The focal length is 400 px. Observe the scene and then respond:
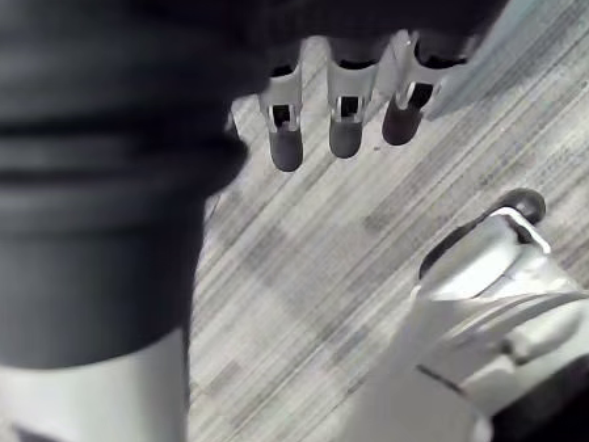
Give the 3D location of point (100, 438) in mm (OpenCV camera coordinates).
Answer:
(-32, 36, 64)

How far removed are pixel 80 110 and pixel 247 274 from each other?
67.2 cm

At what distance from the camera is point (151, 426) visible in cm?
6.9

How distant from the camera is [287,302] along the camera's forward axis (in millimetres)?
685

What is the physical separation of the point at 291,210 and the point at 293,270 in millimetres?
105

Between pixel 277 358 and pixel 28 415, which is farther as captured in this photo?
pixel 277 358

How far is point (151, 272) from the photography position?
0.207 ft

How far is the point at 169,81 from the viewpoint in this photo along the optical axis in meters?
0.057

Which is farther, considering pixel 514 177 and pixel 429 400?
pixel 514 177

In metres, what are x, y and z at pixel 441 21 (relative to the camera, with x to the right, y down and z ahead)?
(0.030, -0.041, 0.084)

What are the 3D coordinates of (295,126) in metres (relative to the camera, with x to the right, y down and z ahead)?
(0.000, -0.041, 0.174)

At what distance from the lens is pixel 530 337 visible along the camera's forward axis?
161 mm

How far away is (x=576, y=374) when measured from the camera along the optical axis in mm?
139

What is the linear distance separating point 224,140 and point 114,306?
0.103 ft

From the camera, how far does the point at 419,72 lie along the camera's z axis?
0.151 metres

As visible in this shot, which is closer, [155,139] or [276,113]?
[155,139]

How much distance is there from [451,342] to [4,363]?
0.727 feet

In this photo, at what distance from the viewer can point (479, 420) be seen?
0.147m

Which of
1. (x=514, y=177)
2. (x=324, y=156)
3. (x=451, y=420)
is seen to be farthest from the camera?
(x=324, y=156)

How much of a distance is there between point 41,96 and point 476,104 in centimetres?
64.1

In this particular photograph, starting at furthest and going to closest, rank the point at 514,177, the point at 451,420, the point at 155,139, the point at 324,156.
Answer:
the point at 324,156
the point at 514,177
the point at 451,420
the point at 155,139

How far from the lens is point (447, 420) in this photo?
0.519 feet

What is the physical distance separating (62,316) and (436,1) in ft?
0.282
